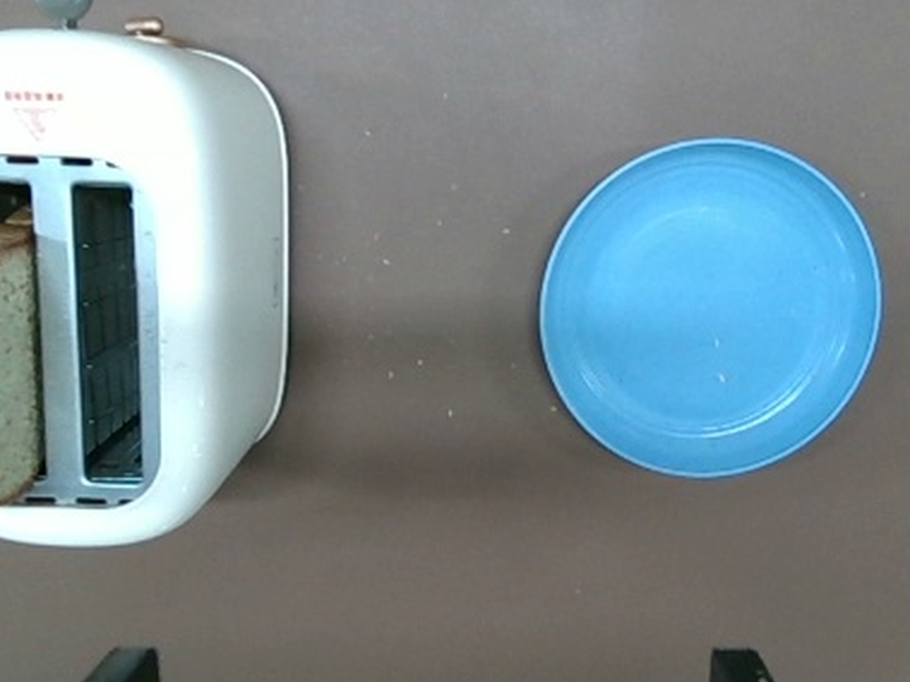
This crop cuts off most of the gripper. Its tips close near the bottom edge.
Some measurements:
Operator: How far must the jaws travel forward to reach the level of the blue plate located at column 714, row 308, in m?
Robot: Roughly 0.394 metres ahead of the tips.
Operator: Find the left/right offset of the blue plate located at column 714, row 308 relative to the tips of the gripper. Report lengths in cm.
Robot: Just about 13.8 centimetres to the right.
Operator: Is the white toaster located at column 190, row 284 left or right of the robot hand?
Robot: The answer is left.
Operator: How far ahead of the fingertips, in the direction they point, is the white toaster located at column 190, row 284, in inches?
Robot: Still 9.1 inches.
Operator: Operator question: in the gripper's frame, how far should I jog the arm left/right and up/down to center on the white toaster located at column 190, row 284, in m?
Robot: The gripper should go 0.119 metres to the left and 0.055 metres up.
